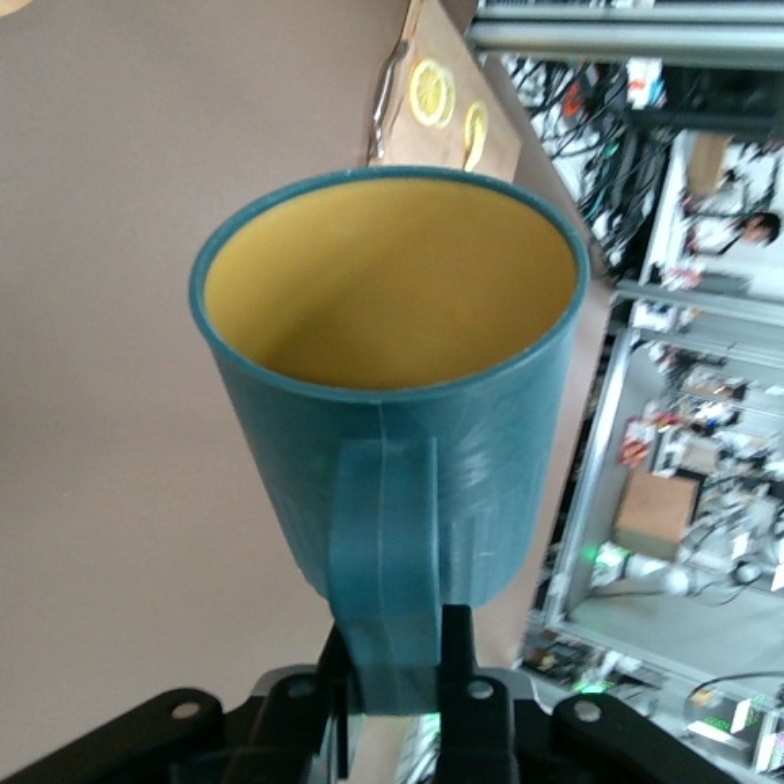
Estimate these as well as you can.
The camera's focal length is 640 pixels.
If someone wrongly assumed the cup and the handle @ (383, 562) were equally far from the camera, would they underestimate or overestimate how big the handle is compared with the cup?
Overestimate.

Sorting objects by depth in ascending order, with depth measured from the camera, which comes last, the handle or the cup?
The cup.

